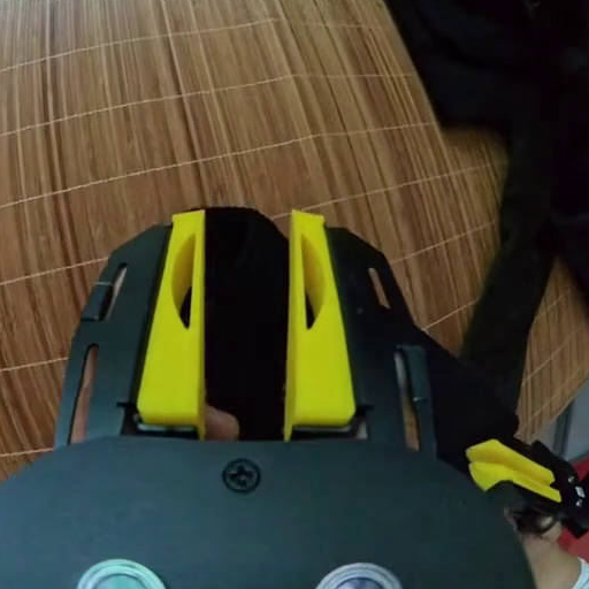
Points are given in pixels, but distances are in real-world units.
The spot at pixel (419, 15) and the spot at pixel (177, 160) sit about 38cm from each other.
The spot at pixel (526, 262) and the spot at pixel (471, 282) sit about 9cm from each other.
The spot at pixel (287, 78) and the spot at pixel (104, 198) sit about 21cm from each other.
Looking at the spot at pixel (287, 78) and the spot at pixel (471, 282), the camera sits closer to the spot at pixel (287, 78).
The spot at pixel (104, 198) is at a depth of 23cm.
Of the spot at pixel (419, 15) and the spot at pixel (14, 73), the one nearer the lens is the spot at pixel (14, 73).
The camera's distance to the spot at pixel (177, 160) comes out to 24cm.
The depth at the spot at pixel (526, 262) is 38cm.
